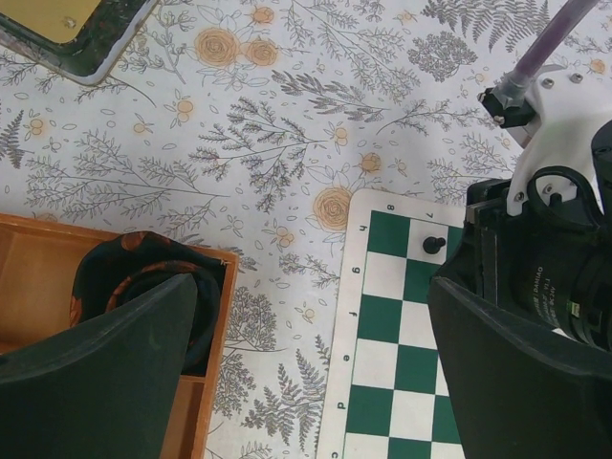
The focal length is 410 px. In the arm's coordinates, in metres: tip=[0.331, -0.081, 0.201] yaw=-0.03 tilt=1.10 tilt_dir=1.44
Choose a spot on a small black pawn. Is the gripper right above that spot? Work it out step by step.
Small black pawn: at (434, 243)
Going straight down, the gripper lands at: (271, 308)
Error right in the picture: about 0.141 m
Error up in the picture: about 0.057 m
Picture right, in the arm's axes = (cos(yaw), sin(yaw)) = (cos(-0.03), sin(-0.03)) = (1.000, -0.030)
Picture up, in the arm's axes = (-sin(yaw), cos(yaw)) = (0.030, 1.000)
Move = error right * picture right + error up * picture up = 0.141 * (1.000, -0.030) + 0.057 * (0.030, 1.000) = (0.143, 0.053) m
Goal = tip + move = (0.331, -0.081) + (0.143, 0.053) = (0.474, -0.028) m
Length of the move = sqrt(0.143^2 + 0.053^2) = 0.153 m
Lined up (within 0.02 m)? 0.153 >= 0.02, so no
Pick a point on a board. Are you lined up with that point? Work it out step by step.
Board: at (389, 420)
Going straight down, the gripper lands at: (271, 308)
Error right in the picture: about 0.099 m
Error up in the picture: about -0.089 m
Picture right, in the arm's axes = (cos(yaw), sin(yaw)) = (cos(-0.03), sin(-0.03)) = (1.000, -0.030)
Picture up, in the arm's axes = (-sin(yaw), cos(yaw)) = (0.030, 1.000)
Move = error right * picture right + error up * picture up = 0.099 * (1.000, -0.030) + (-0.089) * (0.030, 1.000) = (0.096, -0.092) m
Goal = tip + move = (0.331, -0.081) + (0.096, -0.092) = (0.427, -0.173) m
Length of the move = sqrt(0.096^2 + (-0.092)^2) = 0.133 m
Lined up (within 0.02 m)? 0.133 >= 0.02, so no
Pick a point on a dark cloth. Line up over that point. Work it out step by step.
Dark cloth: at (133, 262)
Going straight down, the gripper lands at: (271, 308)
Error right in the picture: about -0.093 m
Error up in the picture: about 0.024 m
Picture right, in the arm's axes = (cos(yaw), sin(yaw)) = (cos(-0.03), sin(-0.03)) = (1.000, -0.030)
Picture up, in the arm's axes = (-sin(yaw), cos(yaw)) = (0.030, 1.000)
Move = error right * picture right + error up * picture up = -0.093 * (1.000, -0.030) + 0.024 * (0.030, 1.000) = (-0.092, 0.027) m
Goal = tip + move = (0.331, -0.081) + (-0.092, 0.027) = (0.239, -0.054) m
Length of the move = sqrt((-0.092)^2 + 0.027^2) = 0.096 m
Already lined up (within 0.02 m)? 0.096 >= 0.02, so no
